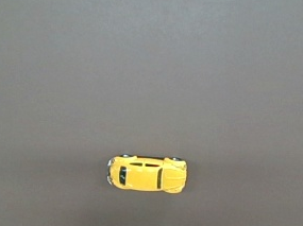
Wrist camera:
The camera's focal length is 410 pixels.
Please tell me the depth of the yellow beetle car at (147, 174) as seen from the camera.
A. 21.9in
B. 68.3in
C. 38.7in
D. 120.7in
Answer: A.
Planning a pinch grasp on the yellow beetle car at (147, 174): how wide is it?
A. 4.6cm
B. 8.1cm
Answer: A.
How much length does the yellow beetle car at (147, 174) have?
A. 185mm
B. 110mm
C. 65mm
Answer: B.
